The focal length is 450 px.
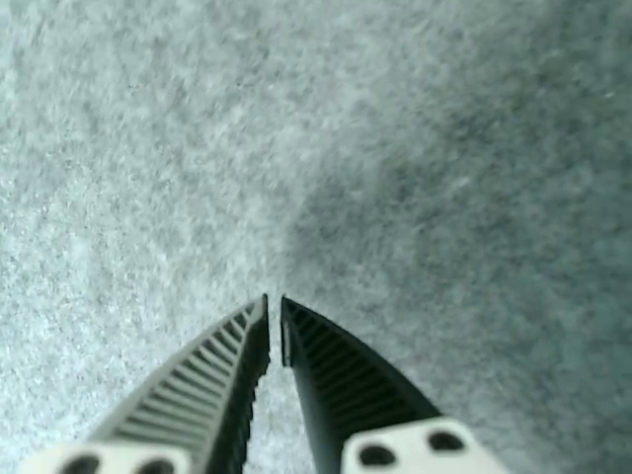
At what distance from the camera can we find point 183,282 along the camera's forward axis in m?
0.137

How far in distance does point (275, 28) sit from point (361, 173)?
0.141 feet

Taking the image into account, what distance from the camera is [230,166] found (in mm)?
124

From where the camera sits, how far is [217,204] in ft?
0.420

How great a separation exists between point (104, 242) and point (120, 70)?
2.15 inches

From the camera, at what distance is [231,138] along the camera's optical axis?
123 millimetres

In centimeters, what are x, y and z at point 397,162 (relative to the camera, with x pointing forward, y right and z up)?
(10.6, 2.2, 1.6)

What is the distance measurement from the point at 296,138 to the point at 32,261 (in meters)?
0.115

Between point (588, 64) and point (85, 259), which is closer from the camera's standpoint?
point (588, 64)

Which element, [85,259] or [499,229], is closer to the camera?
[499,229]

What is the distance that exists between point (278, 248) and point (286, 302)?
1.5 cm

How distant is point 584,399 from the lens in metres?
0.098

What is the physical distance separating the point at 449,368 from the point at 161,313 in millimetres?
88

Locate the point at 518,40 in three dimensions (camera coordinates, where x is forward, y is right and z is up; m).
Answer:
(0.092, 0.043, 0.039)

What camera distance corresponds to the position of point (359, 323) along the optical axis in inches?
4.49

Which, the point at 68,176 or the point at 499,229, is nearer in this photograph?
the point at 499,229

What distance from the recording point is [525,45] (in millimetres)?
91

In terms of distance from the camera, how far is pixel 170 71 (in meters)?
0.128

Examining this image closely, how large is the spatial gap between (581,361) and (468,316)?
0.080 feet

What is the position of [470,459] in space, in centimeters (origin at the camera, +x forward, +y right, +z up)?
(6.9, 2.5, -3.5)

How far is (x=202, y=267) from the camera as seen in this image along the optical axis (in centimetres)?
13.3
